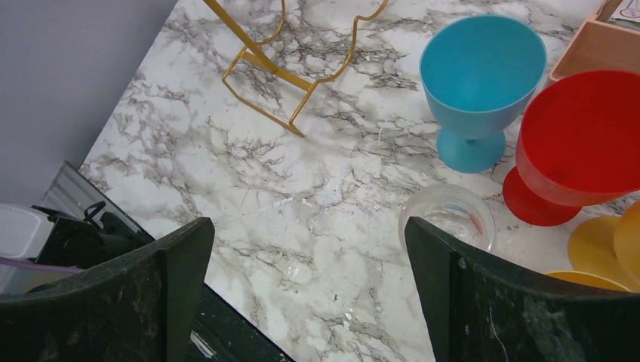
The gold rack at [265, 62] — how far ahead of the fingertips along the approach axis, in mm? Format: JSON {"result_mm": 329}
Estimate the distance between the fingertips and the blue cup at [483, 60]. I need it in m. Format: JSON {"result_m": 0.228}
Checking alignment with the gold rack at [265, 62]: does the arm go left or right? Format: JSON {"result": "left"}
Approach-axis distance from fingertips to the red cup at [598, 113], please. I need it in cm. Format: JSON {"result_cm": 10.1}
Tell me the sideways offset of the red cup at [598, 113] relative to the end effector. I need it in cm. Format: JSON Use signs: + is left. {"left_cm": -20.0}
